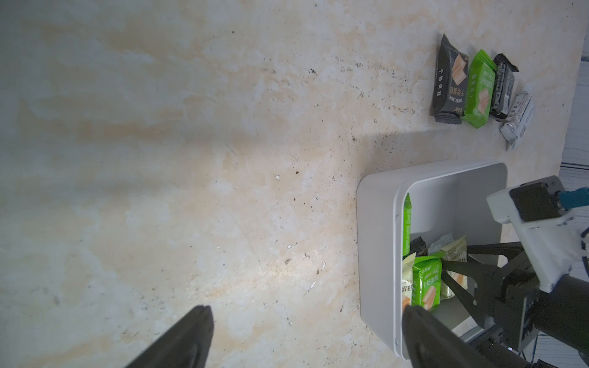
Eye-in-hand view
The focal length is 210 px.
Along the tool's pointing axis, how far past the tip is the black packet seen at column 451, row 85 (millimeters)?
Looks like 209 mm.

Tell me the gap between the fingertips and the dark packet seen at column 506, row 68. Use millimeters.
It measures 415 mm.

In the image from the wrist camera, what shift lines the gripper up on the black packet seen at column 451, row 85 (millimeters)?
Correction is 183 mm right and 80 mm up.

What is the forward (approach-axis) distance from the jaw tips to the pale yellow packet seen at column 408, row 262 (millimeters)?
Approx. 110 mm.

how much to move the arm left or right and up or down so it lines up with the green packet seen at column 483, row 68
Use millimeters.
The offset is 242 mm right and 98 mm up.

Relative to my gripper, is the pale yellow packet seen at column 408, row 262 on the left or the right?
I'd say right.

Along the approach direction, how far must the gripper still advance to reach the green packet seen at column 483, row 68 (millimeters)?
243 mm or so.

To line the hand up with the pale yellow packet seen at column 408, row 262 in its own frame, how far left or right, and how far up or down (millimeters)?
The sideways and vertical offset from the gripper's axis to the pale yellow packet seen at column 408, row 262 is 125 mm right and 87 mm down.

